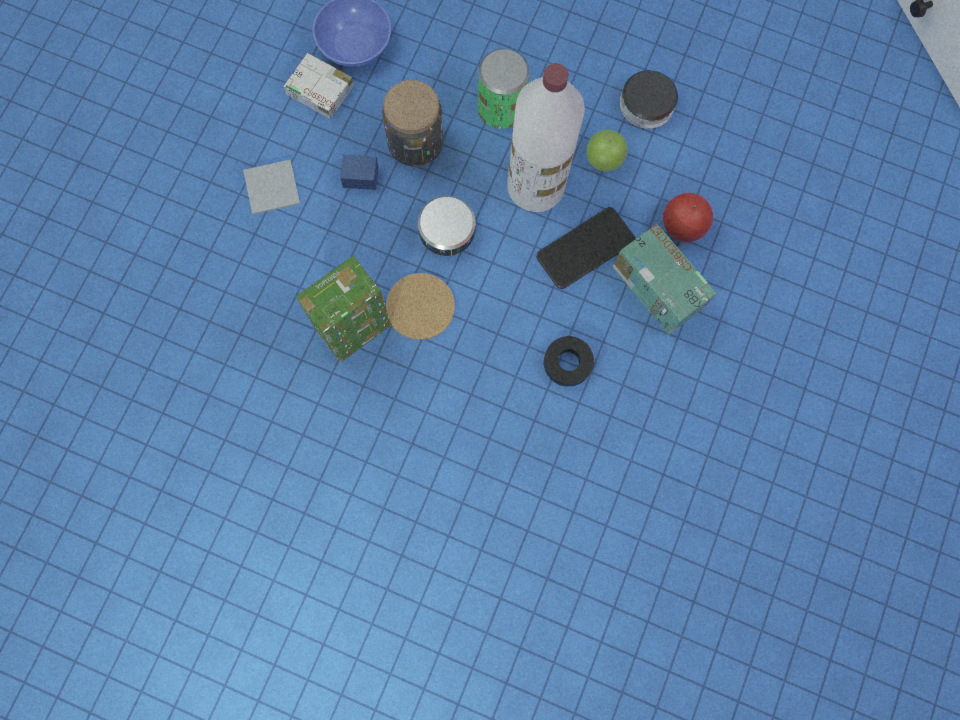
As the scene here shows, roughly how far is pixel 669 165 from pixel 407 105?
414 millimetres

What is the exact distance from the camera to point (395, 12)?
144.8 cm

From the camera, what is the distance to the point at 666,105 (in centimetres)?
137.9

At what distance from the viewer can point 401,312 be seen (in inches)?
52.20

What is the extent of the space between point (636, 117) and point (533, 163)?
0.26m

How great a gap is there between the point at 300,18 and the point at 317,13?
56mm

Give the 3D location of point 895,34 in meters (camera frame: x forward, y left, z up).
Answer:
(1.455, -0.667, 0.522)

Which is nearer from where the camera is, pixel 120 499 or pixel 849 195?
pixel 120 499

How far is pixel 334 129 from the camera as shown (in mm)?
1398

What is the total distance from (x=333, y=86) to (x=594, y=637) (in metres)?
0.89

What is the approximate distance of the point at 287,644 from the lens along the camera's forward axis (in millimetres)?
1217

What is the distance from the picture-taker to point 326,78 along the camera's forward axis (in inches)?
54.71

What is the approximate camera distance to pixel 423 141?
130.7cm

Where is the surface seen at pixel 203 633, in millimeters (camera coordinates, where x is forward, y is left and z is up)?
(1219, 372, -368)

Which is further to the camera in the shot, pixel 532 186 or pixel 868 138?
pixel 868 138

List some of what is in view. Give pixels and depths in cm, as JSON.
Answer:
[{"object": "box", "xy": [318, 85], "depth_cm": 138.7}, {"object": "can", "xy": [446, 225], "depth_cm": 132.6}]

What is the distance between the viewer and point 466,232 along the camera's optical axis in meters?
1.32
